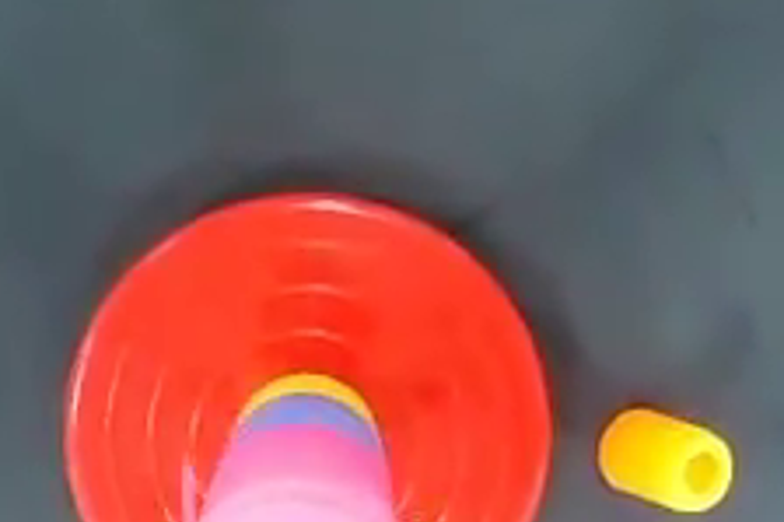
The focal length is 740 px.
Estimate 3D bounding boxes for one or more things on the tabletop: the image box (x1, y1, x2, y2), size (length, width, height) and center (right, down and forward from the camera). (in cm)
- orange plastic cup: [598, 406, 735, 515]; [3.1, 2.9, 5.2]; [9.5, 6.7, 24.3] cm

